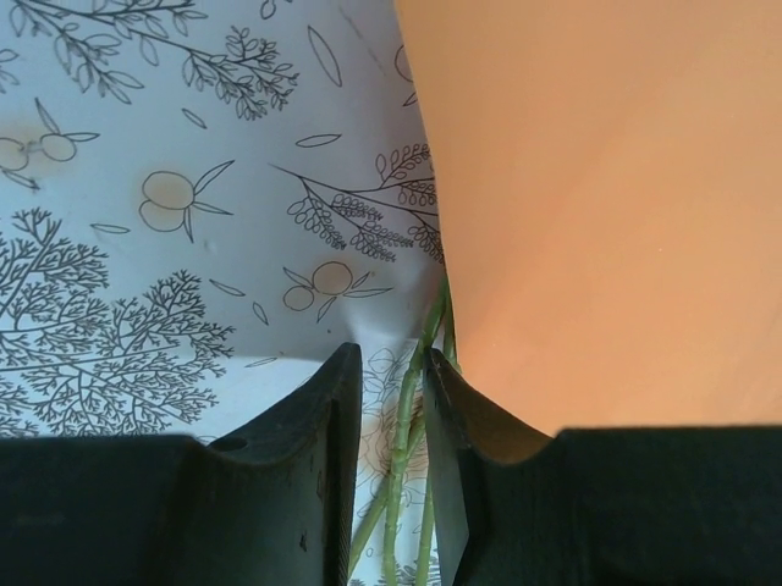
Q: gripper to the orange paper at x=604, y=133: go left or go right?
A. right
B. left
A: A.
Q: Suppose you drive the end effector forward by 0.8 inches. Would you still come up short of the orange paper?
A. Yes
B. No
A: A.
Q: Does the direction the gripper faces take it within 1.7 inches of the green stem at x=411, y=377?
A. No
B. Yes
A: B.
